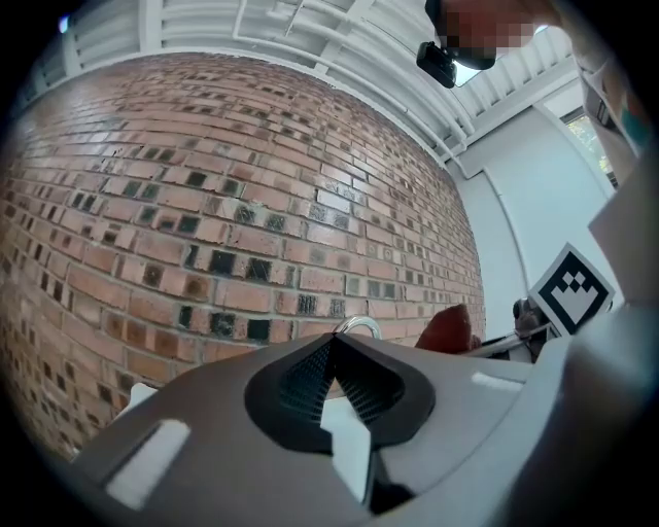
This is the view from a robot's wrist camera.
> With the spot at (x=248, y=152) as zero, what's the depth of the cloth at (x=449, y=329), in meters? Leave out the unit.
-0.212
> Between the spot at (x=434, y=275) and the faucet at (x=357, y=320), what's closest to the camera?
faucet at (x=357, y=320)
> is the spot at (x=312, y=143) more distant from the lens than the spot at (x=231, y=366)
yes
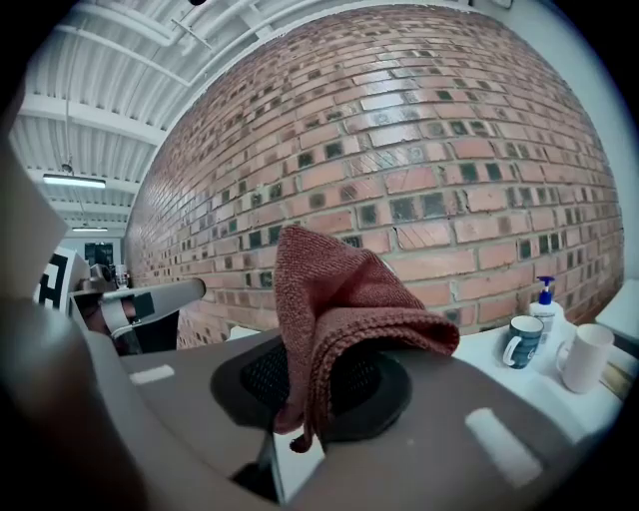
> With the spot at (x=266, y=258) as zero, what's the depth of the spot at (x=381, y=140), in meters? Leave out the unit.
-0.127
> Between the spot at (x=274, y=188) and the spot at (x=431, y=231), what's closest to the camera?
spot at (x=431, y=231)
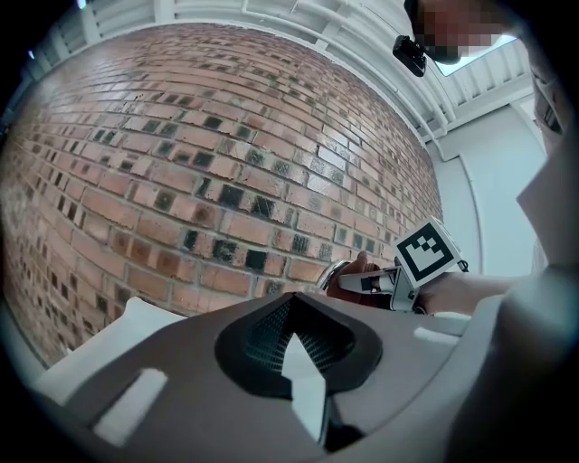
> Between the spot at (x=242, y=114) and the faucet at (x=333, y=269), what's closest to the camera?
faucet at (x=333, y=269)
